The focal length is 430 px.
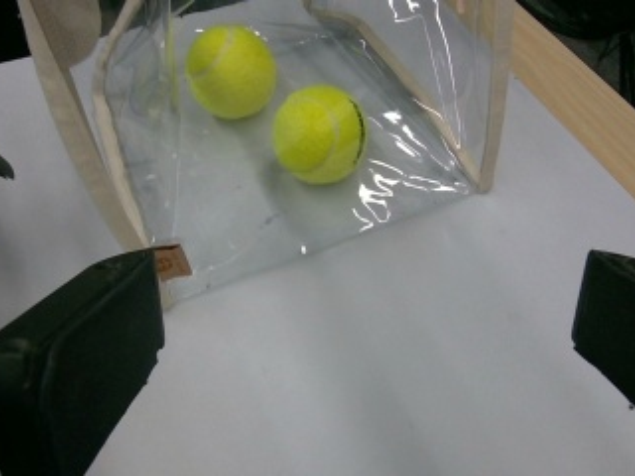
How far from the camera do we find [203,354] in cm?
26.2

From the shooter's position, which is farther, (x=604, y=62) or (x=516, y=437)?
(x=604, y=62)

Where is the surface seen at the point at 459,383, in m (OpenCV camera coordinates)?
(0.084, 0.087, 0.253)

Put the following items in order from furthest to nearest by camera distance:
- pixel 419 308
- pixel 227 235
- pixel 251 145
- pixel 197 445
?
pixel 251 145
pixel 227 235
pixel 419 308
pixel 197 445

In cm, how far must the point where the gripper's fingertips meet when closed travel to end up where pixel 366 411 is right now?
16.4

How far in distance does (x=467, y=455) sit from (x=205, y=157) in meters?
0.266

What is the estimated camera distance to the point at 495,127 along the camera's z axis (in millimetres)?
275

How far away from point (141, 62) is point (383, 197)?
239 millimetres

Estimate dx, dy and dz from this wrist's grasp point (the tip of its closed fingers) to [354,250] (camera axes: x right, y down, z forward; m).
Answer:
(0.013, 0.002, 0.183)

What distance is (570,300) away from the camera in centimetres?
27.7

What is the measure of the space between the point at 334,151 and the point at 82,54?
0.496 ft

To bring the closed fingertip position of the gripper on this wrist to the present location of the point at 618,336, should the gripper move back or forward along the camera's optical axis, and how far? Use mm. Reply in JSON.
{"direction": "back", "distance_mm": 34}

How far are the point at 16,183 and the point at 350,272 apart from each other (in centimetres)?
25.3

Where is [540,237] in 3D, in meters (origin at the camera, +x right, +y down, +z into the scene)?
(0.158, -0.001, 0.300)

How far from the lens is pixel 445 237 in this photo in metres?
0.300

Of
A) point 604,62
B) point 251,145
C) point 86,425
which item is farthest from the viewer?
point 604,62

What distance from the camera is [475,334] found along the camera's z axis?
0.876 feet

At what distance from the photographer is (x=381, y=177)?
1.064 ft

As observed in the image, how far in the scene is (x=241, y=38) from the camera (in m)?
0.313

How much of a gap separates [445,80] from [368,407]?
0.279m

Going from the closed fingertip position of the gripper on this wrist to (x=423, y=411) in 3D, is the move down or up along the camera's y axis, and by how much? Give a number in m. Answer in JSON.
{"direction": "down", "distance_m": 0.094}

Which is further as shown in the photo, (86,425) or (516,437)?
(516,437)

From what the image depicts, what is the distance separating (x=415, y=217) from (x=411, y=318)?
76 mm

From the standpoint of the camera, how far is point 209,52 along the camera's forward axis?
0.309 metres

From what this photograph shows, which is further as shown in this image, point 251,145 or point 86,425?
point 251,145

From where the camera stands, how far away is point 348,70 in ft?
1.243

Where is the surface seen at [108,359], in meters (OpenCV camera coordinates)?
(-0.033, 0.019, 0.069)
